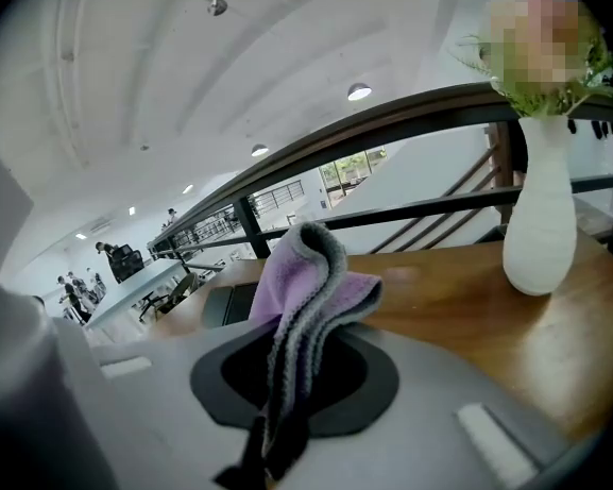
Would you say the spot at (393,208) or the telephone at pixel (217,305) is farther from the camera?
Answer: the spot at (393,208)
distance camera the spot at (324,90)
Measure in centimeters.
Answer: approximately 338.3 cm
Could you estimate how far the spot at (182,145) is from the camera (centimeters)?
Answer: approximately 342.1 cm
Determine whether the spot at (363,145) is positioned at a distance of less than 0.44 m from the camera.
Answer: yes
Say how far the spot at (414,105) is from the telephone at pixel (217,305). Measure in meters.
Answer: approximately 0.500 m
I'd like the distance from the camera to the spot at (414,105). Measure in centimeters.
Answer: approximately 23.1 cm
